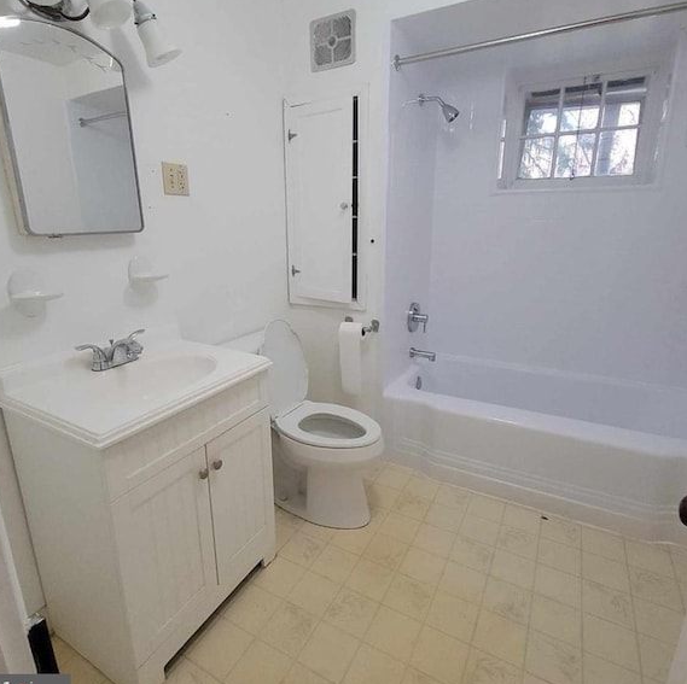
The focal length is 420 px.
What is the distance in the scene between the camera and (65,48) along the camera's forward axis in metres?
1.16

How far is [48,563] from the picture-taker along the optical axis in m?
1.23

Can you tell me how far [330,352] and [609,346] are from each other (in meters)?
1.57

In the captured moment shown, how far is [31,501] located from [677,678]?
1.54m

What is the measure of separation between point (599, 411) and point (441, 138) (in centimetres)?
184

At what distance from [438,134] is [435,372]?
4.83 feet

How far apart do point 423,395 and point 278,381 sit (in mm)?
775

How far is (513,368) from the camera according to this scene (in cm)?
260

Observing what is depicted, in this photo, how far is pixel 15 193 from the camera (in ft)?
3.62

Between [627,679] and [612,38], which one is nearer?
[627,679]

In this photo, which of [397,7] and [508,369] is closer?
[397,7]

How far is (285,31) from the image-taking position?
6.38 ft

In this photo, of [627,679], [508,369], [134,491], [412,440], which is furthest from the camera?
[508,369]

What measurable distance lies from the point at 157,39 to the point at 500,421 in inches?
76.6

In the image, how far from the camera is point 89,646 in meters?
1.20

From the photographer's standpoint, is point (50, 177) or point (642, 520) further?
point (642, 520)

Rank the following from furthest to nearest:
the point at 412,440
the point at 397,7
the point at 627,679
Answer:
the point at 412,440 > the point at 397,7 > the point at 627,679

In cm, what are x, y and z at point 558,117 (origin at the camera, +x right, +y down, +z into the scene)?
(121, -127, 236)

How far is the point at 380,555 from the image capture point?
65.0 inches

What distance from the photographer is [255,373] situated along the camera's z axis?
1.37m

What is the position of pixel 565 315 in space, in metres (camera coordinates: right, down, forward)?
(1.28, -0.16, 2.44)

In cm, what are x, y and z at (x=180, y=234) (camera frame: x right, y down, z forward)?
(-64, -42, 161)

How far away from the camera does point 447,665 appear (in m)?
1.26
